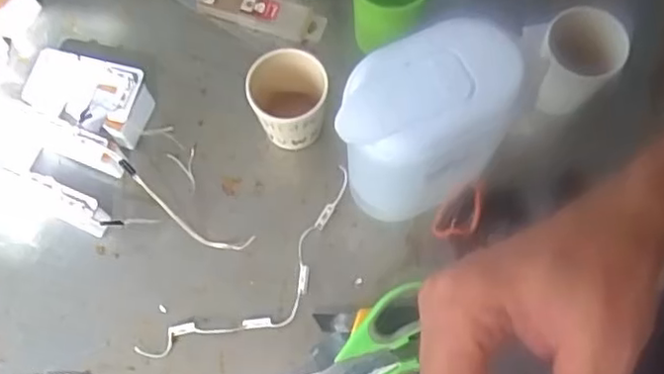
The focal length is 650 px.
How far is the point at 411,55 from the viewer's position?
469 millimetres

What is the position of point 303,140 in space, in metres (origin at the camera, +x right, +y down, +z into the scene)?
(-0.028, -0.044, 0.623)

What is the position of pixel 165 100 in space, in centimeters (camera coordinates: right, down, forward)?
(-17.3, -9.0, 67.2)

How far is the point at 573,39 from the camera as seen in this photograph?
586 millimetres

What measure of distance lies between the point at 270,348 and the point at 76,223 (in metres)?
0.234

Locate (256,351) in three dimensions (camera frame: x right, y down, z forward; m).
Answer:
(-0.069, 0.151, 0.589)

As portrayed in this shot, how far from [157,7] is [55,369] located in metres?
0.402

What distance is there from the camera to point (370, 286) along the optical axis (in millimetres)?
606

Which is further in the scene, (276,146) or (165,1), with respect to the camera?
(165,1)

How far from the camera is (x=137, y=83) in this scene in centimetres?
63.5

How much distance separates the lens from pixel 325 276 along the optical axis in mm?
611

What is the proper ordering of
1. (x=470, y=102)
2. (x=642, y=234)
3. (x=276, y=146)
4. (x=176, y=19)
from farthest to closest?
(x=176, y=19)
(x=276, y=146)
(x=470, y=102)
(x=642, y=234)

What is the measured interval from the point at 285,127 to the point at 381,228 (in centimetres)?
13.5

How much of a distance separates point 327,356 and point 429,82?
266 millimetres

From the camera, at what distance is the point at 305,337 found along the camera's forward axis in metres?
0.591

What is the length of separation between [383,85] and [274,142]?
208 millimetres

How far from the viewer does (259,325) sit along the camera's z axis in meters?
0.595

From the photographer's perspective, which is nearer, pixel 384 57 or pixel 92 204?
pixel 384 57

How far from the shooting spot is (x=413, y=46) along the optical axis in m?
0.470

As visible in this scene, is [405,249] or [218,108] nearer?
[405,249]

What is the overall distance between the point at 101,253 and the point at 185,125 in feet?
0.504

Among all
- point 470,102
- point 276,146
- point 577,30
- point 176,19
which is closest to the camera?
point 470,102

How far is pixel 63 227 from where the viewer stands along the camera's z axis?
63.8 cm
